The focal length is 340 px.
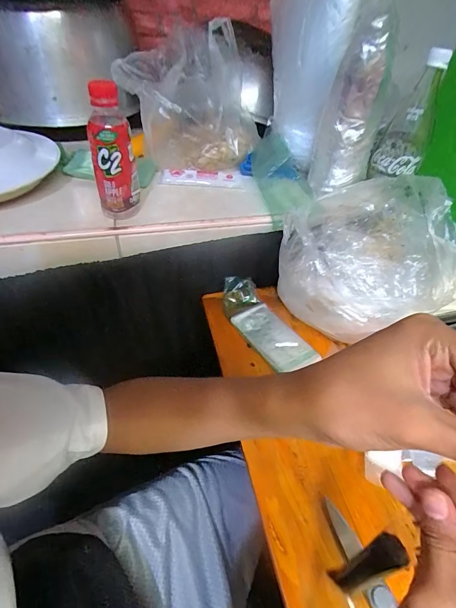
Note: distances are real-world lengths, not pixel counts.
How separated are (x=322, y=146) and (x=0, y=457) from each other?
20.30 inches

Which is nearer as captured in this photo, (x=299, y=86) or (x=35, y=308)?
(x=35, y=308)

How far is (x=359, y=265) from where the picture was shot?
16.91 inches

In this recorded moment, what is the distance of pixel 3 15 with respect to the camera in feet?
1.550

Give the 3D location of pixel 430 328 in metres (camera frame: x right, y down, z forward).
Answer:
(0.107, 0.013, 0.177)

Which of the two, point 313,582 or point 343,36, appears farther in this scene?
point 343,36

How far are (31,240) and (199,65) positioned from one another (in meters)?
0.400

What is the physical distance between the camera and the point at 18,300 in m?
0.434

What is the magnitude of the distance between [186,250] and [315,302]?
18.7cm

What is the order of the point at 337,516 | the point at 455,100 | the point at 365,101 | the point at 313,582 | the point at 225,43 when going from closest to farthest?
the point at 313,582 → the point at 337,516 → the point at 365,101 → the point at 225,43 → the point at 455,100

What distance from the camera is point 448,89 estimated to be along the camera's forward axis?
2.006 feet

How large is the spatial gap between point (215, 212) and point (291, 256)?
0.423 ft

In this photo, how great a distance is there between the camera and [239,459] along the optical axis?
1.967 feet

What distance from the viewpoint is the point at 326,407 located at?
0.589 feet

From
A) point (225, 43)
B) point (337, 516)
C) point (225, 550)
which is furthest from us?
point (225, 43)

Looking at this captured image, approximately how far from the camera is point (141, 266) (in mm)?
456

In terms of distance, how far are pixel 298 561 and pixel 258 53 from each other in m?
0.723

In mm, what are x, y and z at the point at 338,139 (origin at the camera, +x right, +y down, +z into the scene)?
(149, -221, 454)

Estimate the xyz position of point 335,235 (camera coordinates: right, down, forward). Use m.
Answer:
(0.141, -0.089, 0.441)

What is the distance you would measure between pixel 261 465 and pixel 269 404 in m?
0.193

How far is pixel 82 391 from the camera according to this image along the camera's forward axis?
32.4 cm

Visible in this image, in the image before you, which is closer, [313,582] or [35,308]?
[313,582]

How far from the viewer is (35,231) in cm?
42.5
